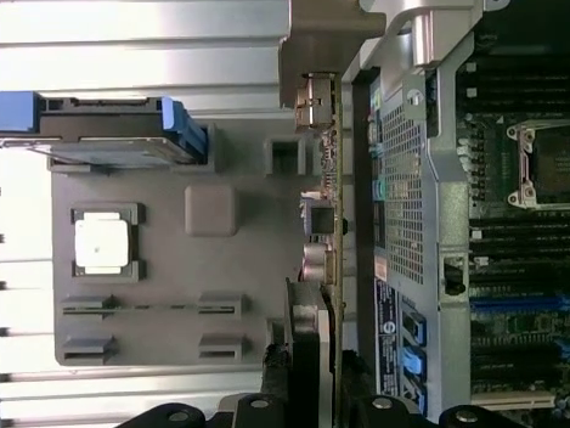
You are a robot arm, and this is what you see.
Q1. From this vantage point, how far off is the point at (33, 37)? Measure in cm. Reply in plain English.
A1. Somewhere near 40.9 centimetres.

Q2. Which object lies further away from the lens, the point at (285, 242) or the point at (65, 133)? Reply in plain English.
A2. Probably the point at (285, 242).

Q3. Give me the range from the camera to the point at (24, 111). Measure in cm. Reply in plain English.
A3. I'd say 24.9 centimetres.

